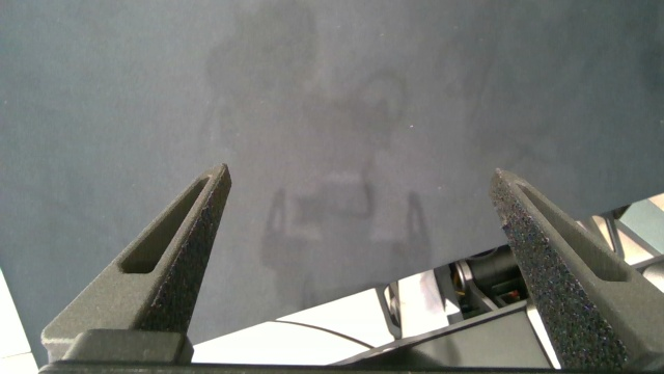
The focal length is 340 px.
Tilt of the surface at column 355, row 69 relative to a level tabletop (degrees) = 0
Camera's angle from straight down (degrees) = 2
